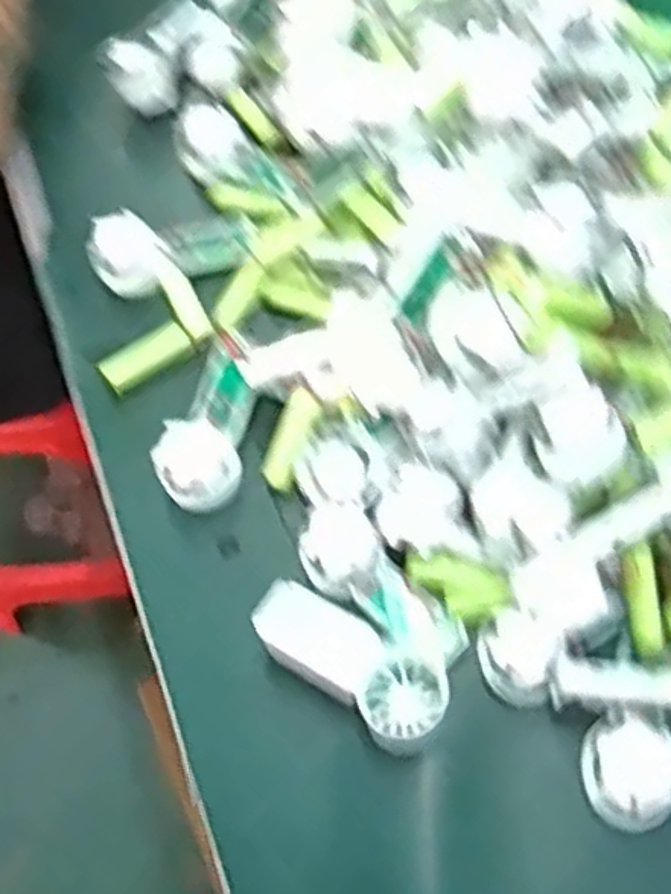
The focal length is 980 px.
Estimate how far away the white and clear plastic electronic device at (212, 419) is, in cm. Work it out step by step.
Edge pixels: (247, 380), (174, 503)
Actual span ~ 7.5 cm
Apparent span = sqrt((247 - 174)**2 + (503 - 380)**2) = 143 px
Depth = focal length * actual span / apparent span = 980 * 7.5 / 143 = 51.4 cm
